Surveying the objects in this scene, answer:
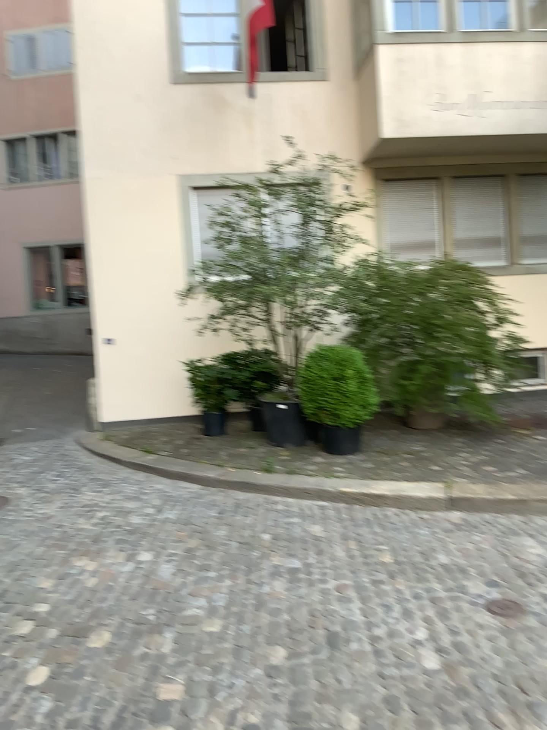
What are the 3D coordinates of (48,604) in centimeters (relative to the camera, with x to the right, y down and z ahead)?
(-120, 128, 322)

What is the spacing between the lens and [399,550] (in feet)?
12.2

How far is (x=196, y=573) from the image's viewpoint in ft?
11.5

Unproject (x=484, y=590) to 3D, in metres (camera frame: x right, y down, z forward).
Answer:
(1.08, 1.17, 3.14)

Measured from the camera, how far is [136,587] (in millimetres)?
3365

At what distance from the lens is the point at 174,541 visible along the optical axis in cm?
403

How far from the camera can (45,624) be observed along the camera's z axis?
3.01 metres

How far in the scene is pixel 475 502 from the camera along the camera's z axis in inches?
181

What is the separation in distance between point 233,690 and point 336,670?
43 cm

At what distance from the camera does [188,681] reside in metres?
2.48

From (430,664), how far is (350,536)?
1.52 m

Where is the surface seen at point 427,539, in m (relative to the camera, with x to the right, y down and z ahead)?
(0.98, 1.13, 3.91)

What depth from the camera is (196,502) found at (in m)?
4.89

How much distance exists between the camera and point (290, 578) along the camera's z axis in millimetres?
3379
